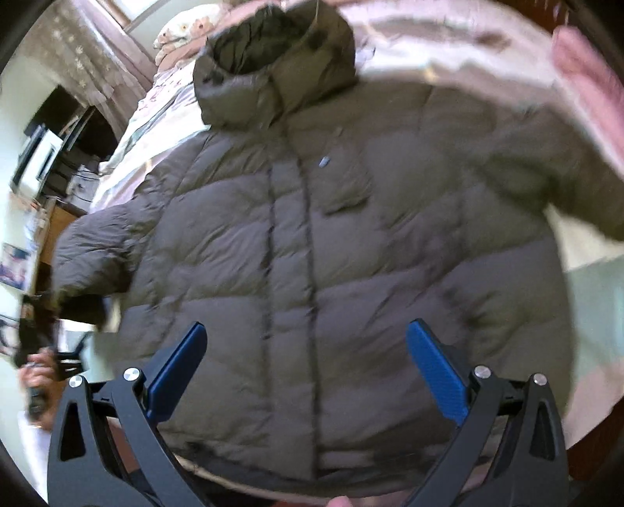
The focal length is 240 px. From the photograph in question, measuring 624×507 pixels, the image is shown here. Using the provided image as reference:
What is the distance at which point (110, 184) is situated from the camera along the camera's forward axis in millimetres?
452

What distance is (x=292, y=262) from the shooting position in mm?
224

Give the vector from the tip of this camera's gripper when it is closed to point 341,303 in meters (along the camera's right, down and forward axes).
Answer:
(0.025, 0.005, 0.064)

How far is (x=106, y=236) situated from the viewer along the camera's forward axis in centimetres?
27.6

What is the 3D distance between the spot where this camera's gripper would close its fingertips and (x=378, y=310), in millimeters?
75

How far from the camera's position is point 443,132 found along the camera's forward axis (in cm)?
21.8

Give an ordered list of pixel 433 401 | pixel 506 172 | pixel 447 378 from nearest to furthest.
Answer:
pixel 447 378
pixel 433 401
pixel 506 172

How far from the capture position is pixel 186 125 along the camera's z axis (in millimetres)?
400

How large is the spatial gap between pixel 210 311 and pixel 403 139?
278 millimetres

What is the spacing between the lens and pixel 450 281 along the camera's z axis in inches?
6.81

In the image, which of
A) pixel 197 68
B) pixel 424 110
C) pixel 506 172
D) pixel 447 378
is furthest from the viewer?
pixel 197 68

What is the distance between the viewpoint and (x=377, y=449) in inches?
5.14

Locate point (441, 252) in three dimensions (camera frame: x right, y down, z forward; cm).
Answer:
(11.4, 0.0, 18.5)

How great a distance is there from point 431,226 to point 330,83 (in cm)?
23.6

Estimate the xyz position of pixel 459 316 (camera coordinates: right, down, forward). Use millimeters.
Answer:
(117, 49, 156)

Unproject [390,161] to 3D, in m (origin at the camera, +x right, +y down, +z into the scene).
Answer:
(0.086, -0.097, 0.230)

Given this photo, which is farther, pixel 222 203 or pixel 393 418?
pixel 222 203

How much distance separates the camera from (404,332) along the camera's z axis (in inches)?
6.50

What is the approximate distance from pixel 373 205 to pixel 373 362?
0.14 meters

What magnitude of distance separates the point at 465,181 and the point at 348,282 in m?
0.15

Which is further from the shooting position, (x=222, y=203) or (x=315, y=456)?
(x=222, y=203)

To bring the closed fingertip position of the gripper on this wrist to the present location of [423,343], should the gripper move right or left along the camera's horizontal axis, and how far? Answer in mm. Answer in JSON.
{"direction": "right", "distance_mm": 48}

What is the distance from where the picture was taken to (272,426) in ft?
0.52

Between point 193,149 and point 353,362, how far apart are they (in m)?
0.36

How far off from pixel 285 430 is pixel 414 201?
0.760ft

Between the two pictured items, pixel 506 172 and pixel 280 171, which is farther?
pixel 280 171

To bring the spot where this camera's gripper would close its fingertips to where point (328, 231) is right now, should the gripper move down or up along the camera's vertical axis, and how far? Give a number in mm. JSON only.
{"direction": "up", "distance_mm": 58}
